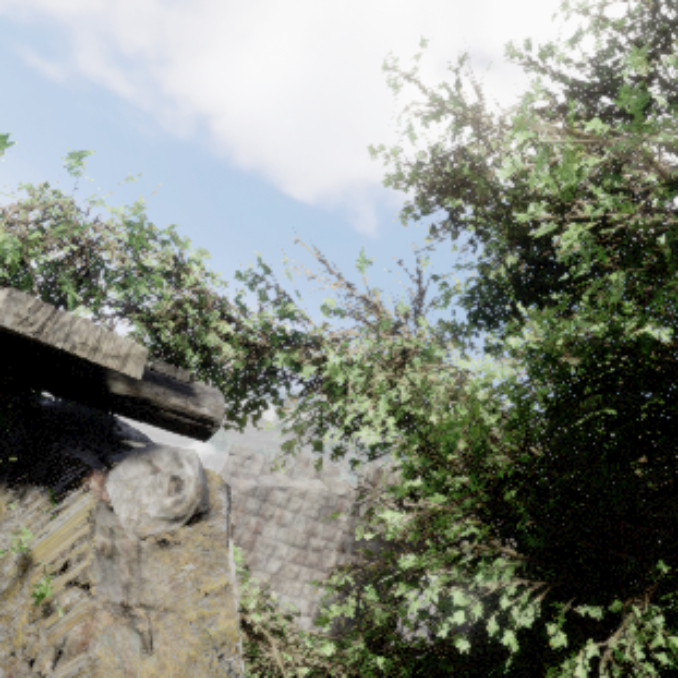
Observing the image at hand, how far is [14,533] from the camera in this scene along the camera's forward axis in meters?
3.56

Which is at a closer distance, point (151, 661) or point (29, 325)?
point (151, 661)

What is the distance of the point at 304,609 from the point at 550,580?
19454 mm

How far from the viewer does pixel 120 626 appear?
3019 mm

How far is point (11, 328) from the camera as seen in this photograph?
309cm

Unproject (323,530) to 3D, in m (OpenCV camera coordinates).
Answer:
(-0.45, 6.05, 21.35)

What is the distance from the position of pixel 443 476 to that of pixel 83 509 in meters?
1.77

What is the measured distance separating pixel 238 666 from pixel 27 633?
97 centimetres

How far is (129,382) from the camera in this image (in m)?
4.27

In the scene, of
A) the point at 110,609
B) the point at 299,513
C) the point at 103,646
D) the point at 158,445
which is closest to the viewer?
the point at 103,646

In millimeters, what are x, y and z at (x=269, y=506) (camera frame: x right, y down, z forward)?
(-1973, 5010, 20430)

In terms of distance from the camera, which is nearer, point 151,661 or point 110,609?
point 151,661

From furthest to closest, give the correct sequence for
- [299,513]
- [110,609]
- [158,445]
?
[299,513], [158,445], [110,609]

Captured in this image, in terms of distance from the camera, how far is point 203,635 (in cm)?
312

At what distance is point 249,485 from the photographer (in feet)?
66.7

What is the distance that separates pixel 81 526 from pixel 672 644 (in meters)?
2.71

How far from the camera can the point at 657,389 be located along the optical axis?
2.67 meters

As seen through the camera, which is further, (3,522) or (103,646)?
(3,522)

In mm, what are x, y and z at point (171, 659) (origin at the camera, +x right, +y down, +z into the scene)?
(-709, 1372, 2921)

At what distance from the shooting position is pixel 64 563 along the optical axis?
339 cm

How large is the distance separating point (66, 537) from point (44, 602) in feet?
1.01

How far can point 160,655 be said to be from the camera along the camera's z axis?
304cm

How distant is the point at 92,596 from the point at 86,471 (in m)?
0.74
